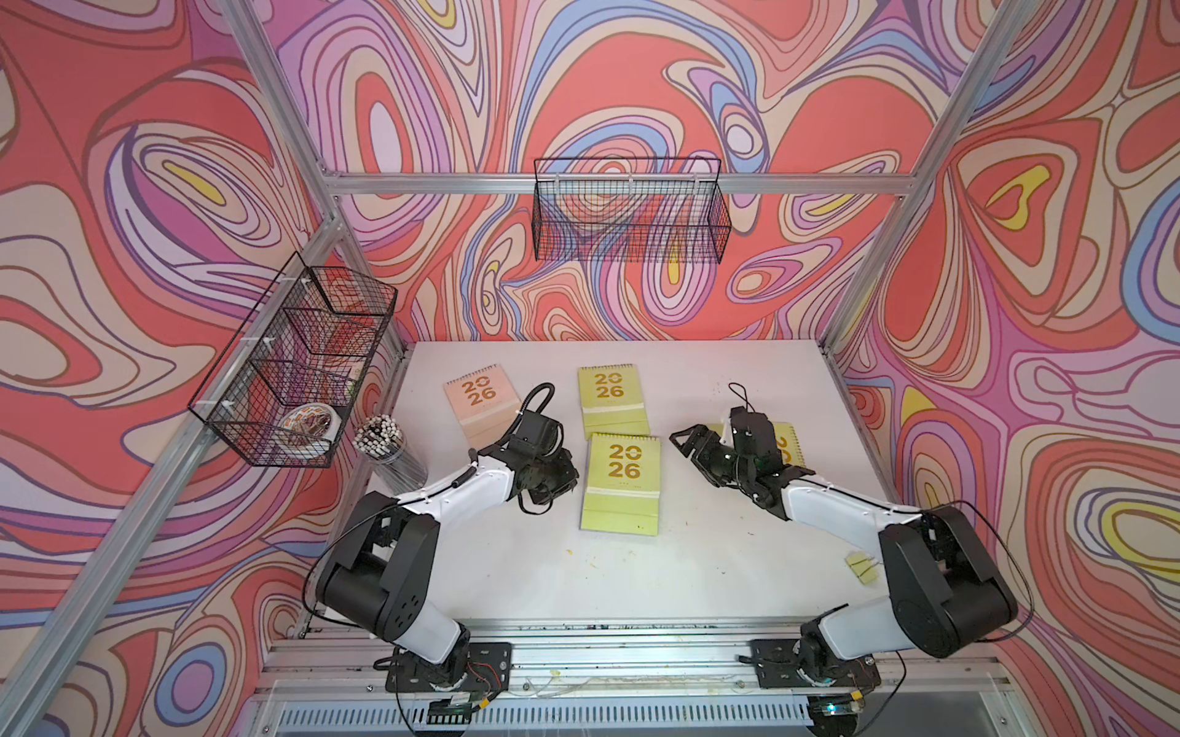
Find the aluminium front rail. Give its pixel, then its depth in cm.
(695, 682), 74.0 cm
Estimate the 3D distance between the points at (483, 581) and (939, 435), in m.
0.92
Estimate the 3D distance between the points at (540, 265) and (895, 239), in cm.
79.8
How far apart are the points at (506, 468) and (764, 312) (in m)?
0.86
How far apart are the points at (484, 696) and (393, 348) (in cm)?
87.3
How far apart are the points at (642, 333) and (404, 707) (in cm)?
95.5
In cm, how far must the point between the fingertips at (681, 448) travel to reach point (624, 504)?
16.1
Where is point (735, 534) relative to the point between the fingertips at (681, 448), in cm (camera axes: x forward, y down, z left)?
-1.2, 16.9, -10.7
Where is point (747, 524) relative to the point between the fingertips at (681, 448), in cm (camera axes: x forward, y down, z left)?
-0.2, 15.3, -13.3
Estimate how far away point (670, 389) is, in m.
1.14
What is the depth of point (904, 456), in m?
0.97
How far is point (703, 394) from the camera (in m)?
1.12
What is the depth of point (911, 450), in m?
0.96
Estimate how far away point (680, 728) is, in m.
0.70
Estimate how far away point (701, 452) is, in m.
0.80
